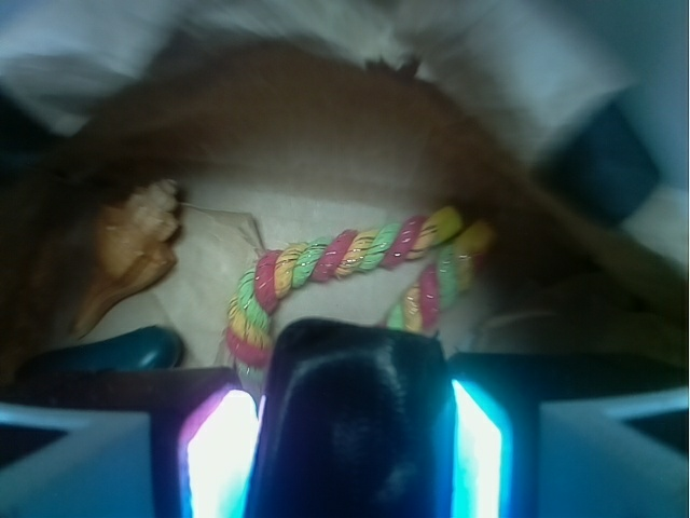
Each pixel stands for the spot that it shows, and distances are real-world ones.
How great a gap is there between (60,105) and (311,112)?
0.247 feet

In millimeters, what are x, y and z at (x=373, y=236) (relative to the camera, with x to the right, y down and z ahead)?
(19, -11, 149)

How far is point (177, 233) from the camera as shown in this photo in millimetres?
157

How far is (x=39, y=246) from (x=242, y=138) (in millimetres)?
103

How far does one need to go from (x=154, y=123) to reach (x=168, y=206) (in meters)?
0.032

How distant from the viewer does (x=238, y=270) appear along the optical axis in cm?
15.5

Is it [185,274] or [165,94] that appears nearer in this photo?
[165,94]

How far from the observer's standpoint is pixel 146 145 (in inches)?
5.55

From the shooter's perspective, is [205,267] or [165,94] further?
[205,267]

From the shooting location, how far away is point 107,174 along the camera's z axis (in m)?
0.150

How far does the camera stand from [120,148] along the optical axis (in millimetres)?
140

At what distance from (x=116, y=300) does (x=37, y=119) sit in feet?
0.300

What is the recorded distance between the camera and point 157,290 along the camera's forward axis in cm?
15.5

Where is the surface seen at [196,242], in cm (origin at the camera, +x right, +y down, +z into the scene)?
(-5.8, -1.0, 15.6)

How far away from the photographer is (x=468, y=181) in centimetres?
13.9

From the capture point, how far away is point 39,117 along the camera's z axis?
7.9 centimetres

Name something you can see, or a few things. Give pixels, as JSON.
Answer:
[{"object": "coloured rope toy", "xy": [346, 253]}, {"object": "black box", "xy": [362, 422]}]
